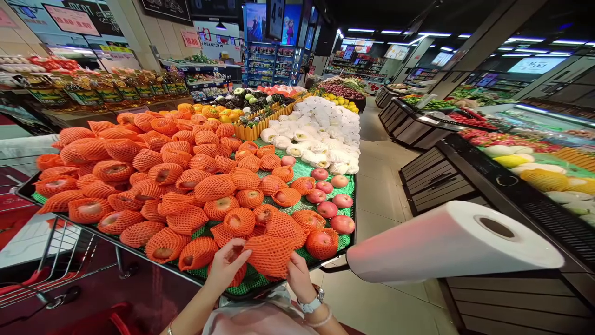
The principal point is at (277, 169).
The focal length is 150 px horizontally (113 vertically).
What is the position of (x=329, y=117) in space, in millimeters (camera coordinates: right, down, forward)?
(399, -528, 1125)

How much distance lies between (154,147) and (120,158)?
0.410 feet

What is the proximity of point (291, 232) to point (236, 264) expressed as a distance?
0.167m

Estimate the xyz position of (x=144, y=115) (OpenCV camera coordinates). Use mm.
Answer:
(-614, -331, 674)

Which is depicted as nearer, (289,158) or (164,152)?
(164,152)

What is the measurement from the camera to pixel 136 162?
1.668 ft

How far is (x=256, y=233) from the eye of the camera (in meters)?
0.444

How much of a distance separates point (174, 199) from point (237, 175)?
0.194 m

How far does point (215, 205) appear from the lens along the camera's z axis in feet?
1.469

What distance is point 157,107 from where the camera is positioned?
174.9 cm

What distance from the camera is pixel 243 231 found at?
397mm

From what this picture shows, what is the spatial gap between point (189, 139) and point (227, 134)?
0.591 feet

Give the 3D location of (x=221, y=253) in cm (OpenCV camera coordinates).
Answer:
(-10.7, 21.1, 27.8)

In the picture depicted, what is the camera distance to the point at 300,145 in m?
0.814

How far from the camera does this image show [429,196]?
198.0 cm

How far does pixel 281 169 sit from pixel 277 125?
1.351 feet

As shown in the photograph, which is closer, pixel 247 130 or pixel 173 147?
pixel 173 147

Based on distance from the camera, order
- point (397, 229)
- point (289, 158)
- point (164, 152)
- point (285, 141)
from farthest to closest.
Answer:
point (285, 141)
point (289, 158)
point (164, 152)
point (397, 229)

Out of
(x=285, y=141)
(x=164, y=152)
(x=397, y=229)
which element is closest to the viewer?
(x=397, y=229)

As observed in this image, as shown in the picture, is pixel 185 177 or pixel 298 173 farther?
pixel 298 173

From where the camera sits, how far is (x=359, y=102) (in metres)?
3.313

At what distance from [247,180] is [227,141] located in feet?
1.241

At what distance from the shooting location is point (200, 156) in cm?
55.1
